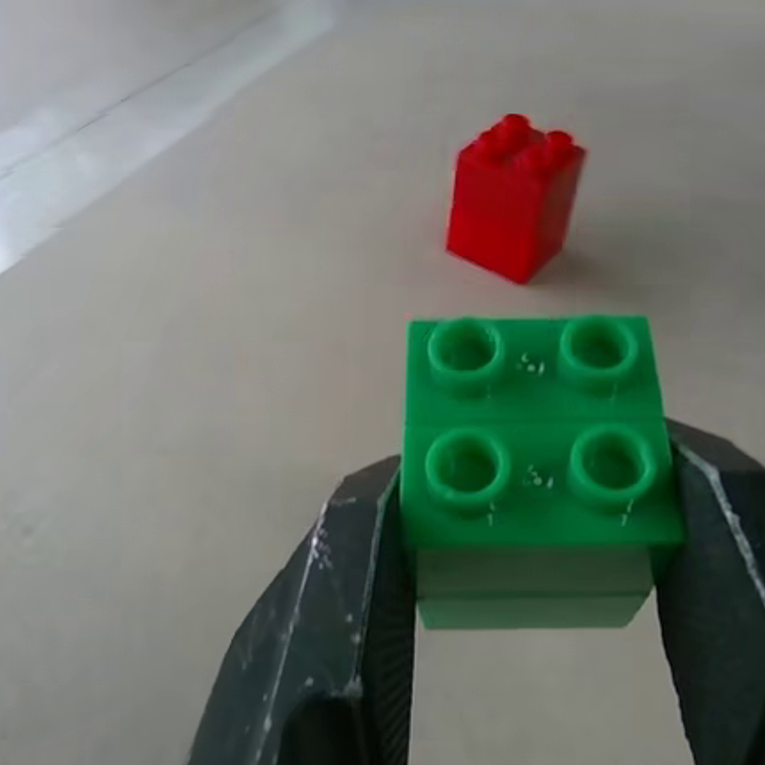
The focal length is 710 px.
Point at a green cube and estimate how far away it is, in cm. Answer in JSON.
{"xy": [539, 493], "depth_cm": 8.4}
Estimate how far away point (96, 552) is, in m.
0.16
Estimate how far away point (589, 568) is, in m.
0.09
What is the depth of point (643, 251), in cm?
24.7
